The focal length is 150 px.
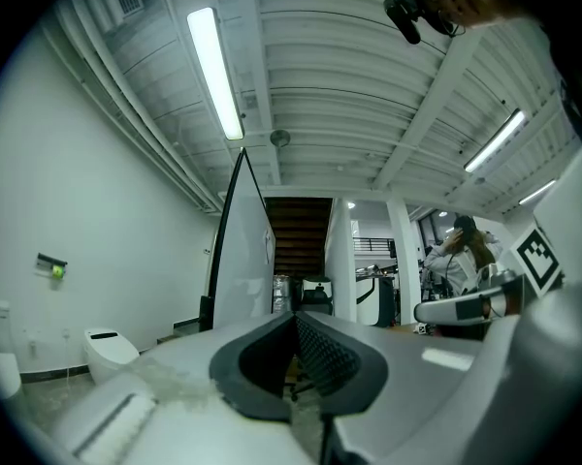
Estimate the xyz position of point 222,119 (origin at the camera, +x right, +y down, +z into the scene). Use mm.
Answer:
(-626, -1050, 1084)

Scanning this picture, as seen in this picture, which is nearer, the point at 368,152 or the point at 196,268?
the point at 368,152

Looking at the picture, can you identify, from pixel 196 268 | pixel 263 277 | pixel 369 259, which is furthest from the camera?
pixel 369 259

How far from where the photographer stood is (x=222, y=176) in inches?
91.36

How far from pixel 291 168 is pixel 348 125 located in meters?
1.01

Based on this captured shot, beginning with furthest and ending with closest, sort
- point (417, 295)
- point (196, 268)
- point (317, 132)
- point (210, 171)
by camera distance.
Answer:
point (196, 268), point (210, 171), point (417, 295), point (317, 132)

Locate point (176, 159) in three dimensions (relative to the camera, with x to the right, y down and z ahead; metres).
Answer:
(-1.446, -0.933, 1.451)

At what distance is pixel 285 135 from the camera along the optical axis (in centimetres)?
125.5

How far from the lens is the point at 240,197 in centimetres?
54.5

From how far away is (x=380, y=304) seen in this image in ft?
6.48

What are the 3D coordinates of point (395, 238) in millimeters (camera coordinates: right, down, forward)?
(1703, 100, 2112)

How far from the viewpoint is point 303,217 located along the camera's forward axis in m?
2.95

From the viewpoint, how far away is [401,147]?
1480mm

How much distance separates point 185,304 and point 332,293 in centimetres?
280.5

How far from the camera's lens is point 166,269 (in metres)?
1.87

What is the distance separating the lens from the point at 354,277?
1.99 meters

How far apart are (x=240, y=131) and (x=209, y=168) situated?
1238 mm

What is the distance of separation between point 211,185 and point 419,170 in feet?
11.63

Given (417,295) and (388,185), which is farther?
(388,185)

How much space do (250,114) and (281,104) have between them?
0.37 metres

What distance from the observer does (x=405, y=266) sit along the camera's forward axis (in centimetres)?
180.7

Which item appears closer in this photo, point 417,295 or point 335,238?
point 417,295

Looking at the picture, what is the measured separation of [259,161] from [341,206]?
1.54 m
